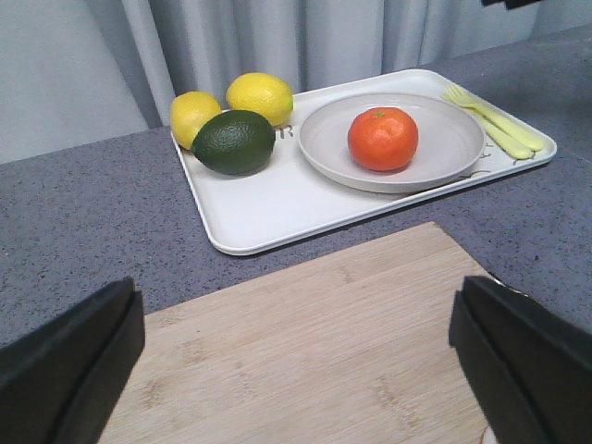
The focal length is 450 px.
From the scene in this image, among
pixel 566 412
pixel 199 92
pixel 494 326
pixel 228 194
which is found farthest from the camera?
pixel 199 92

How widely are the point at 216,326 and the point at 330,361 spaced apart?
82 millimetres

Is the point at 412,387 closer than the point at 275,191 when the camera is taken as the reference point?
Yes

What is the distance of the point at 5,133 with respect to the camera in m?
0.52

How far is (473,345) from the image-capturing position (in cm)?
10.5

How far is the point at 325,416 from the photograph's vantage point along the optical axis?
26.4 cm

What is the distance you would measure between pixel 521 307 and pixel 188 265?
0.32 m

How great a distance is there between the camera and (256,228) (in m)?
0.41

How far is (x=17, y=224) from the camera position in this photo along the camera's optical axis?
442mm

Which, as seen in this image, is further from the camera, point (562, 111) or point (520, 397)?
point (562, 111)

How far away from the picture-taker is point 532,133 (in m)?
0.51

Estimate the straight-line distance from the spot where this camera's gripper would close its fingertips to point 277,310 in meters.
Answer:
0.21

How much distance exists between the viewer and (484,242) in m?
0.39

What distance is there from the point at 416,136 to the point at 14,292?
0.38 m

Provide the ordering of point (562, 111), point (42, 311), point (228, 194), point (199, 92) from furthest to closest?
point (562, 111)
point (199, 92)
point (228, 194)
point (42, 311)

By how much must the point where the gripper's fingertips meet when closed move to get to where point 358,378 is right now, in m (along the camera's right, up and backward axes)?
(0.038, -0.075, -0.165)

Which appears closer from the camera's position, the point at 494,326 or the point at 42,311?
the point at 494,326

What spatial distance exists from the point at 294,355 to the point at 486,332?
21.3 centimetres

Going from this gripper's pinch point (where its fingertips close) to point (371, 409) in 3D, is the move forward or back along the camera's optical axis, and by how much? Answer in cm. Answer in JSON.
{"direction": "forward", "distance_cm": 15.0}

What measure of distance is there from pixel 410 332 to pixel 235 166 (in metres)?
0.24

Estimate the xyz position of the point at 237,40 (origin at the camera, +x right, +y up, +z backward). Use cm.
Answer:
(-8.0, 21.9, -61.6)

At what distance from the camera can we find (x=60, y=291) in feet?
1.22

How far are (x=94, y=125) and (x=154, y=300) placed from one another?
28.8cm

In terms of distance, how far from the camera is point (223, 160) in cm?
45.3

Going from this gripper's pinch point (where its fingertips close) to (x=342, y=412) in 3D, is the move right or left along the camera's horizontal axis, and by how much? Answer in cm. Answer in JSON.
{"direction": "right", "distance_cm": 2.7}

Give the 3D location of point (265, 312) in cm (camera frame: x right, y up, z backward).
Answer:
(-2.2, -7.7, -32.4)

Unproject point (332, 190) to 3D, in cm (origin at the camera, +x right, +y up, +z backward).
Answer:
(3.6, 1.3, -45.4)
